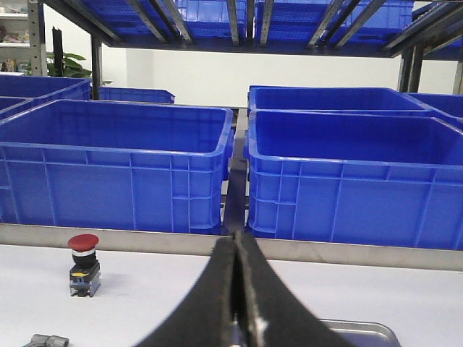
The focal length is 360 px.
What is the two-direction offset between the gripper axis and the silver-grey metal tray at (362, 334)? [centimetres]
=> 15.2 cm to the right / 26.3 cm down
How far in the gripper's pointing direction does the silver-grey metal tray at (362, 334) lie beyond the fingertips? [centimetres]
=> 22.9 cm
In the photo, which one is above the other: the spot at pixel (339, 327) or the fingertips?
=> the fingertips
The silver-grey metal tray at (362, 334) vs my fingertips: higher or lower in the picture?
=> lower
